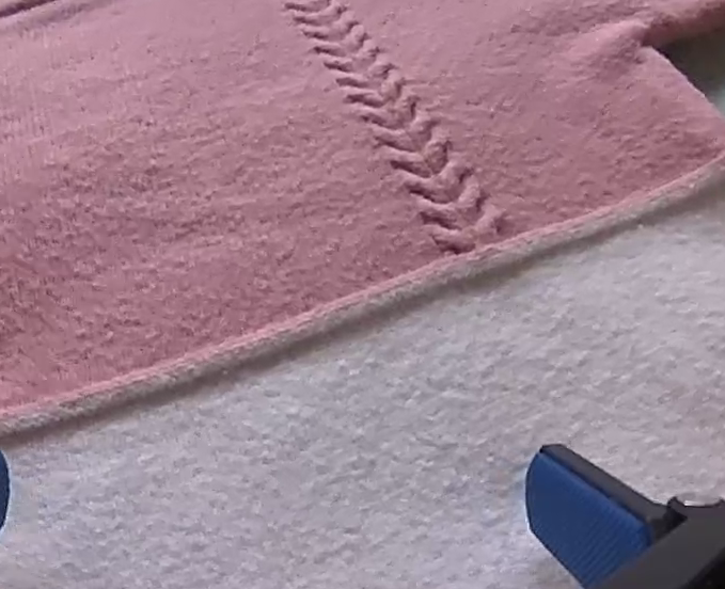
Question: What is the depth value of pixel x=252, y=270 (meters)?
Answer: 0.198 m

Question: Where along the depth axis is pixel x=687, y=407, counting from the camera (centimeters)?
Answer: 17.8 cm

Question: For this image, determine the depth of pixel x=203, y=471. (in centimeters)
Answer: 16.2 cm

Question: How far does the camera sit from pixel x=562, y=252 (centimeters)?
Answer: 20.7 cm

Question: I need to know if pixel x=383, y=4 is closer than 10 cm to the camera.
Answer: no

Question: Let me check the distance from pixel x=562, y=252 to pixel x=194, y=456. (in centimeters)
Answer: 10.8 cm

